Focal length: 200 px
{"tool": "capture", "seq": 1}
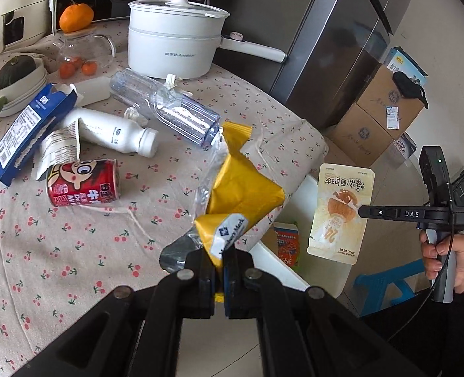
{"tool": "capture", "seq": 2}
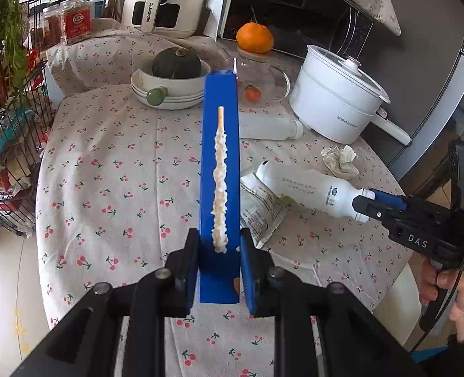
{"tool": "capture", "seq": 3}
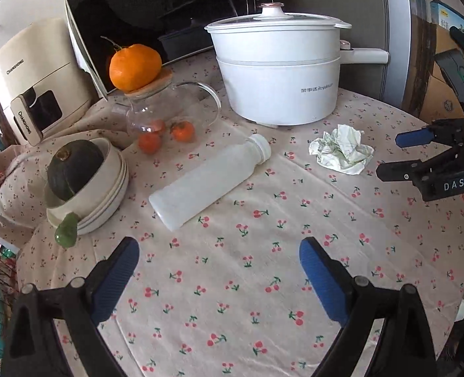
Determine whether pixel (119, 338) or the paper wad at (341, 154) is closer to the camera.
Going with pixel (119, 338).

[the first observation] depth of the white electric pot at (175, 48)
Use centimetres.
About 32.1 cm from the camera.

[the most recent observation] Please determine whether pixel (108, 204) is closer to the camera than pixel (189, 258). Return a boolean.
False

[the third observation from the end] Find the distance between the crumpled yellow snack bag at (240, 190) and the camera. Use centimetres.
Looks like 10.9 cm.

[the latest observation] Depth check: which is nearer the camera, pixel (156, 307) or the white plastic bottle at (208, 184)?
The closer one is pixel (156, 307).

